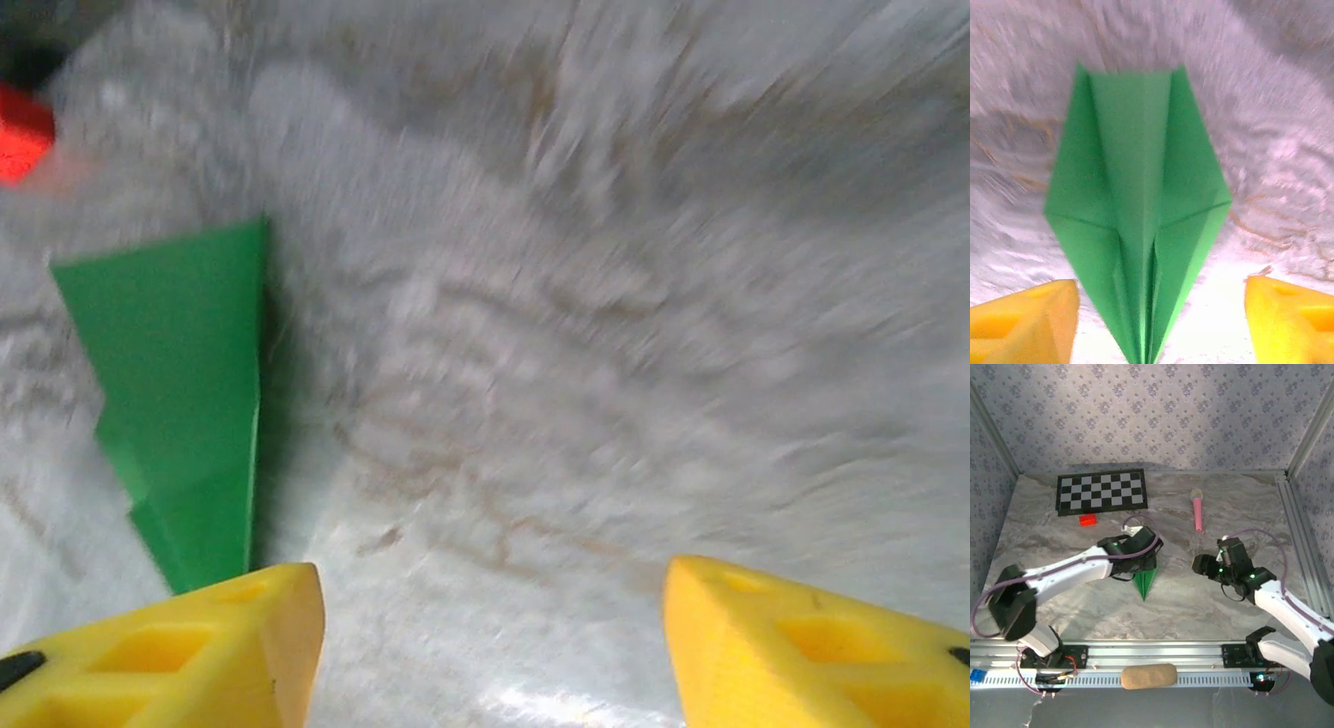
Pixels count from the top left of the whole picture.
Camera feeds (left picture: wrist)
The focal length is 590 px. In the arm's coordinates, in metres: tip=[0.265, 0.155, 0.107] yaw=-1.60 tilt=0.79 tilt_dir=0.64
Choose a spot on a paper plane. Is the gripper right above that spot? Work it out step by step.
Paper plane: pixel (183, 395)
Where the gripper would land: (661, 524)
Offset right in the picture ≈ -0.178 m
Offset up in the picture ≈ 0.046 m
Picture right, in the arm's axes = (cos(yaw), sin(yaw)) = (cos(-1.60), sin(-1.60)) = (-0.029, -1.000)
Picture up, in the arm's axes = (-sin(yaw), cos(yaw)) = (1.000, -0.029)
Move = offset right · picture right + offset up · picture up = -0.178 · (-0.029, -1.000) + 0.046 · (1.000, -0.029) = (0.051, 0.177) m
Goal = tip + move = (0.265, 0.155) + (0.051, 0.177) = (0.316, 0.332) m
Length of the move = √(0.051² + 0.177²) = 0.184 m
Lined up (within 0.02 m)? 0.184 ≥ 0.02, so no
